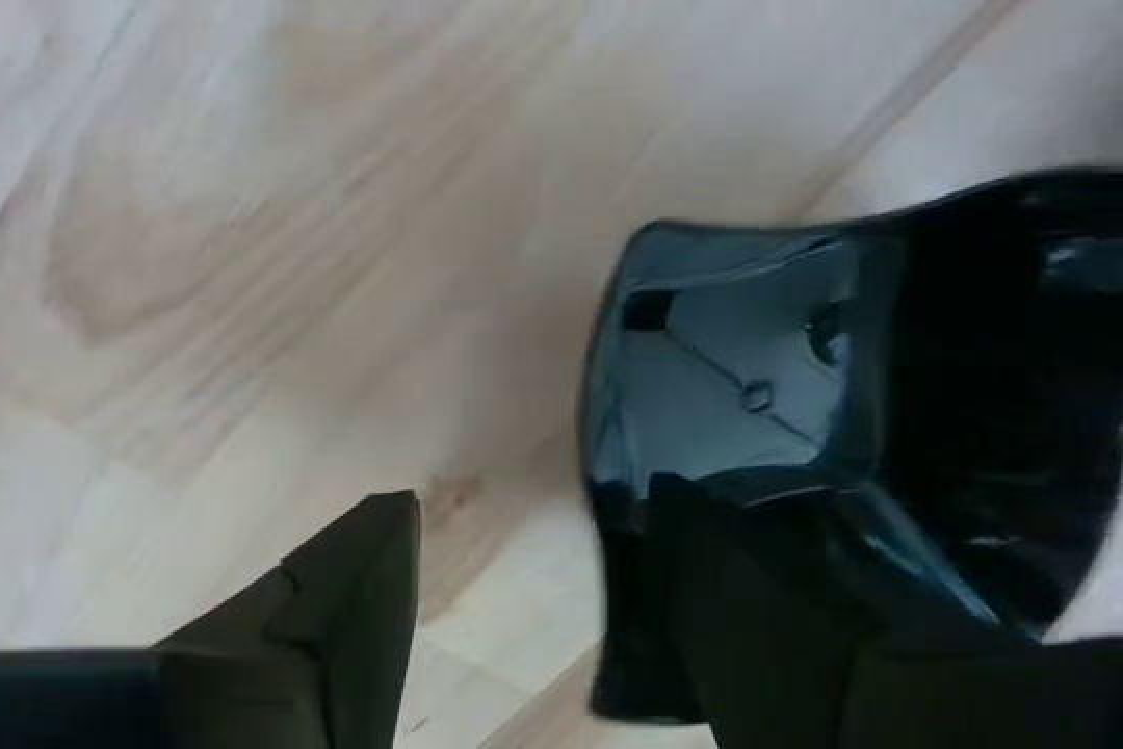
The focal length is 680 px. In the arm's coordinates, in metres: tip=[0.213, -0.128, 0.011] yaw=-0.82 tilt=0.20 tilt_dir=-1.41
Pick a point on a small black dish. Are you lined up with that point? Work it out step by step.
Small black dish: at (834, 396)
Going straight down, the gripper lands at: (490, 411)
Error right in the image ≈ 0.053 m
Error up in the image ≈ 0.013 m
Image right, in the arm's axes = (cos(yaw), sin(yaw)) = (cos(-0.82), sin(-0.82)) = (0.682, -0.731)
Image up, in the arm's axes = (-sin(yaw), cos(yaw)) = (0.731, 0.682)
Move = error right × image right + error up × image up = 0.053 × (0.682, -0.731) + 0.013 × (0.731, 0.682) = (0.046, -0.030) m
Goal = tip + move = (0.213, -0.128) + (0.046, -0.030) = (0.259, -0.158) m
Distance to move = √(0.046² + (-0.030)²) = 0.055 m
Lined up (within 0.02 m)? 0.055 ≥ 0.02, so no
